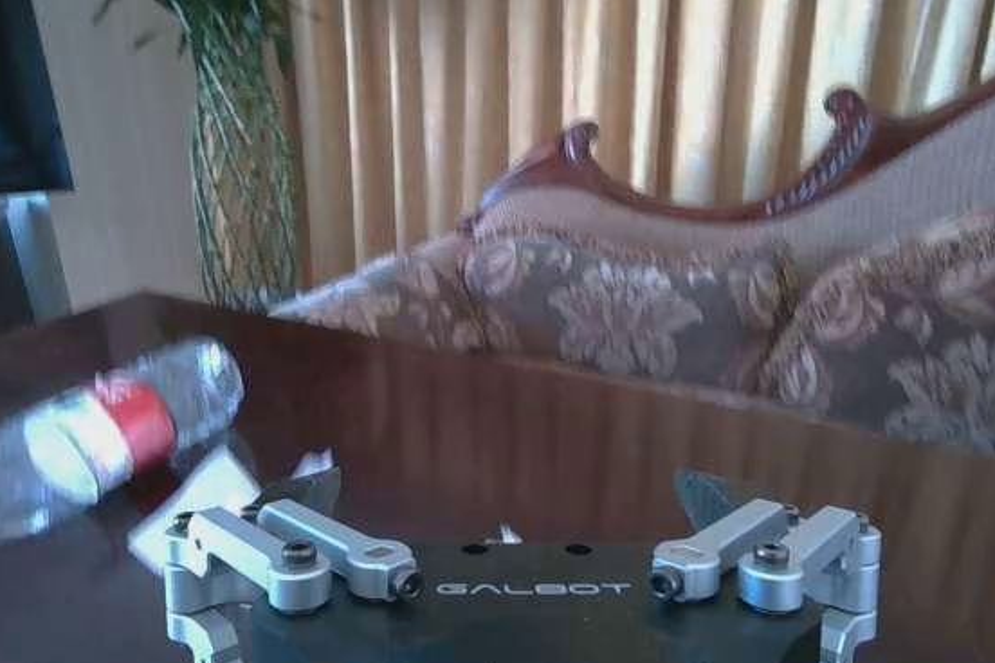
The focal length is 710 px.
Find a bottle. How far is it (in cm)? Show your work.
Pixel: (33, 472)
Edge pixels: (39, 406), (89, 506)
Apparent span = √((89 − 39)² + (506 − 406)²) = 112 px
Actual span ≈ 6.4 cm
Distance from the camera = focal length × actual span ÷ apparent span = 710 × 6.4 ÷ 112 = 40.6 cm
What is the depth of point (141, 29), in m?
2.571
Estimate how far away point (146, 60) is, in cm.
263.9
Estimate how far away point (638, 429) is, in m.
0.465
